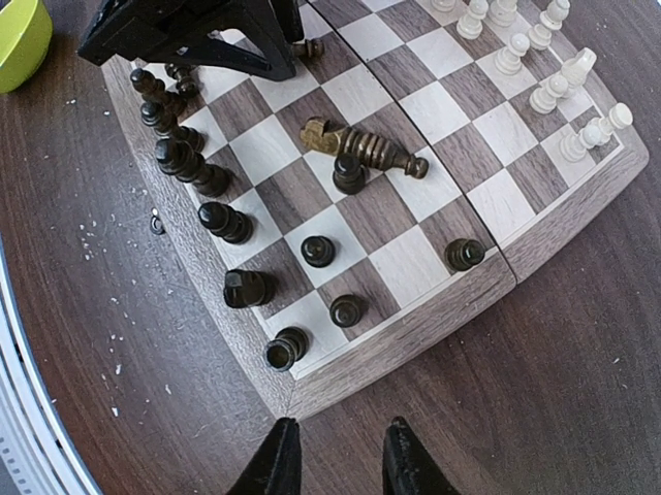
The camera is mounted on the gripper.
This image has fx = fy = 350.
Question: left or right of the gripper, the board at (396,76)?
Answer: It's right for the board at (396,76).

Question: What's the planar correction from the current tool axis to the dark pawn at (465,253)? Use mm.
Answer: It's 53mm to the right and 27mm up in the gripper's frame.

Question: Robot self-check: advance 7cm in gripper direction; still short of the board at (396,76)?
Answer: yes

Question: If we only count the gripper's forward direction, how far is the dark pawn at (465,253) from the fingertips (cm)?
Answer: About 6.6cm, forward only.

